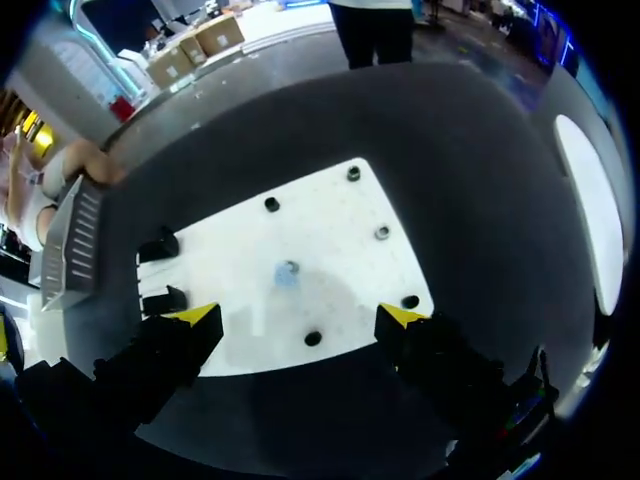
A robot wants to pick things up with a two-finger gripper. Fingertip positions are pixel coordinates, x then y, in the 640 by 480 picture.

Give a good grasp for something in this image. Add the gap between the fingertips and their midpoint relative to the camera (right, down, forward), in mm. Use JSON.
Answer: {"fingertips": [[143, 265], [188, 239]], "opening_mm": 81, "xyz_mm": [-158, 23, 194]}

